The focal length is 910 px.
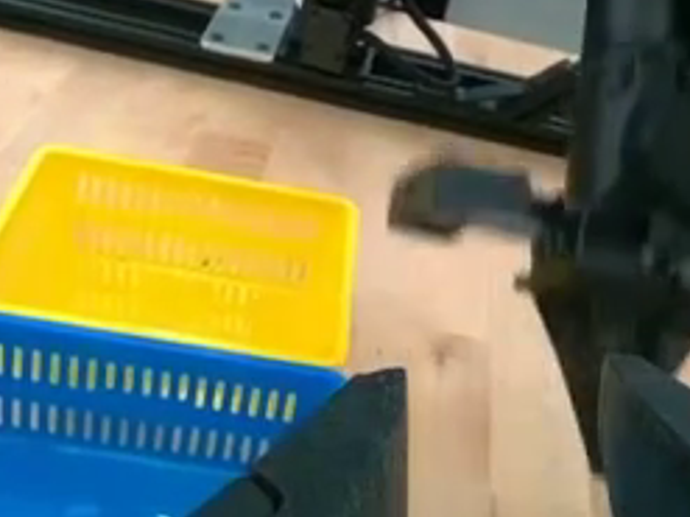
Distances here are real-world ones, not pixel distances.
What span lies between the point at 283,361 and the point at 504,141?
1.057 ft

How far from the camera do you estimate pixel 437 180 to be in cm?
28.7

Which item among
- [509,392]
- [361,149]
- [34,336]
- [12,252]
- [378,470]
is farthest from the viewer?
[361,149]

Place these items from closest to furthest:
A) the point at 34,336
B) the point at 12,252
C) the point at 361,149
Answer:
the point at 34,336
the point at 12,252
the point at 361,149

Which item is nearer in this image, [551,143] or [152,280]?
[152,280]

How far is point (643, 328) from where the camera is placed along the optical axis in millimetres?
311

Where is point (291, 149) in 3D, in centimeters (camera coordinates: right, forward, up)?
(-3.2, 56.9, 6.8)

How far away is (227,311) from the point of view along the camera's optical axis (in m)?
0.45

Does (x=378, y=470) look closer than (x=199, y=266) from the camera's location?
Yes

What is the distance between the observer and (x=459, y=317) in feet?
1.57

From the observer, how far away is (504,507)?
389mm

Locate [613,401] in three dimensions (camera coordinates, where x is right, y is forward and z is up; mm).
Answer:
(30, 99, -16)

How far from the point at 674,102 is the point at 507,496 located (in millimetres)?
192

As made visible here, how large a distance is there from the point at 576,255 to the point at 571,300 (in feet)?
0.09

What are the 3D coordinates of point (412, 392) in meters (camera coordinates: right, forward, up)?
(0.033, 0.431, -0.063)

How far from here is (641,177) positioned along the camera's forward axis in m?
0.29

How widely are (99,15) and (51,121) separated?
0.377 feet

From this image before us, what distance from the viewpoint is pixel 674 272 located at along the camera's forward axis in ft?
0.98

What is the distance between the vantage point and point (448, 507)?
385mm

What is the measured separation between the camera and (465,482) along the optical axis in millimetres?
397

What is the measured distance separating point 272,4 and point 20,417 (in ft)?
1.31

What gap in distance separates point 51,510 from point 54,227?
0.14m

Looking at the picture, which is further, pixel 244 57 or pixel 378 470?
pixel 244 57
